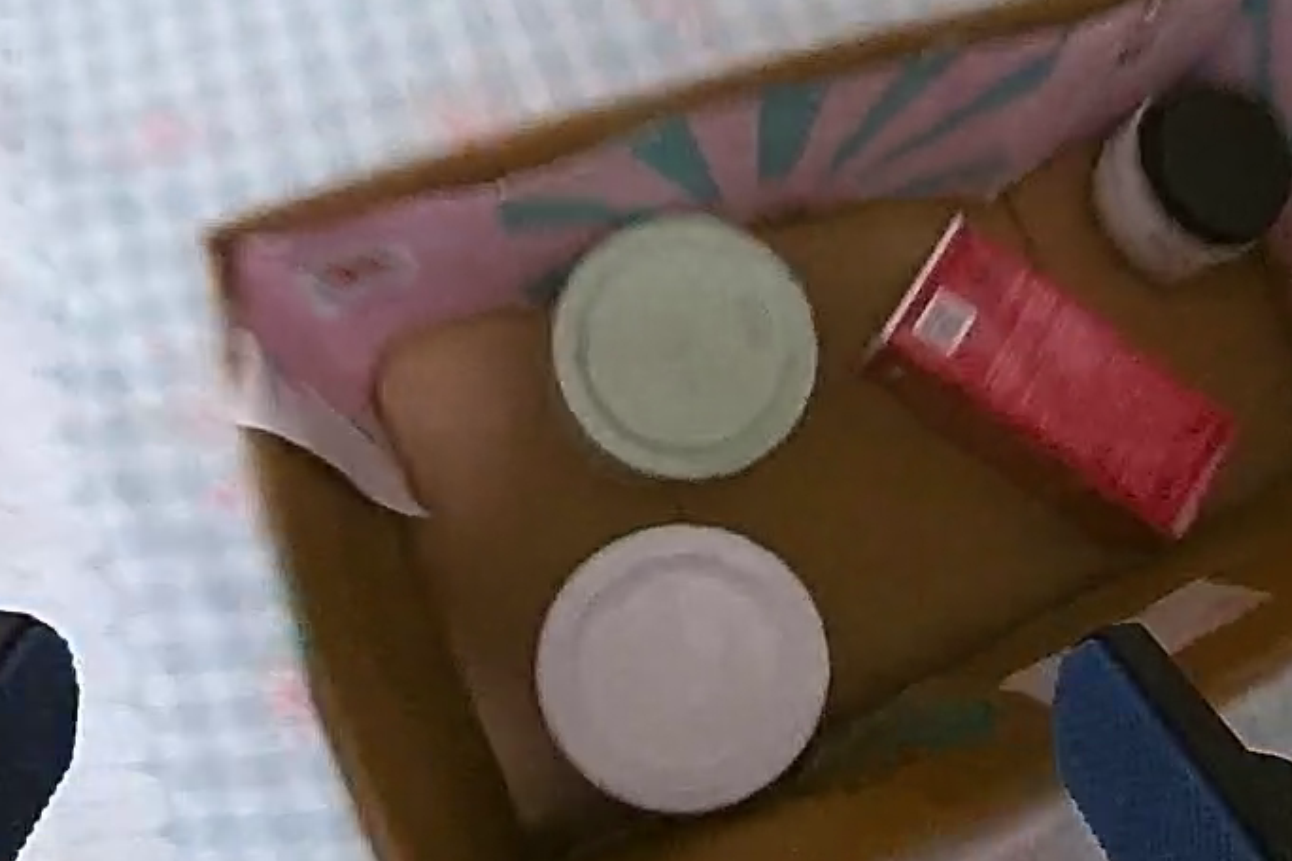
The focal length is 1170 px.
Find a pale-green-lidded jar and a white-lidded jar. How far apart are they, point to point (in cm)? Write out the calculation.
Pale-green-lidded jar: pixel (680, 337), depth ≈ 29.7 cm
White-lidded jar: pixel (680, 669), depth ≈ 26.3 cm
Offset across the image ≈ 7.7 cm
Depth offset = 29.7 - 26.3 = 3.4 cm
Straight-line distance = sqrt(offset across the image^2 + depth offset^2) = sqrt(7.7^2 + 3.4^2) = 8.4 cm
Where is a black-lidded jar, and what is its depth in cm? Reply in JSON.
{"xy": [1213, 157], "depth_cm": 30.4}
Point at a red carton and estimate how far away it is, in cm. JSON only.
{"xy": [1049, 372], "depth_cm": 29.5}
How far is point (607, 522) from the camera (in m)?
0.316
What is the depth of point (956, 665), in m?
0.306
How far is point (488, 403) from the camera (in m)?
0.324
